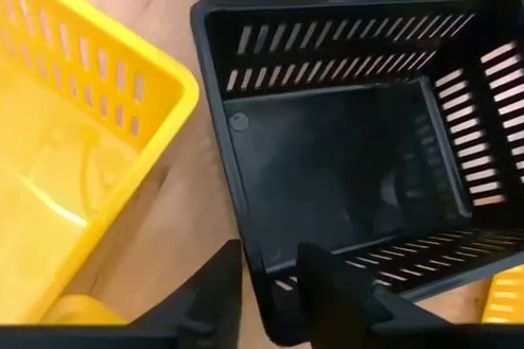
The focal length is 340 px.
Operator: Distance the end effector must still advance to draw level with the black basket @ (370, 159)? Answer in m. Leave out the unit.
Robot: 0.078
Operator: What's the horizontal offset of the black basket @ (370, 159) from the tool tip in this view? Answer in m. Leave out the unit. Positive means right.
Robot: +0.057
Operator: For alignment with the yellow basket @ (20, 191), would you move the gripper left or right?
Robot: left
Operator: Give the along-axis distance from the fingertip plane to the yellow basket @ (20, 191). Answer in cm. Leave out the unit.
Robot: 3.1
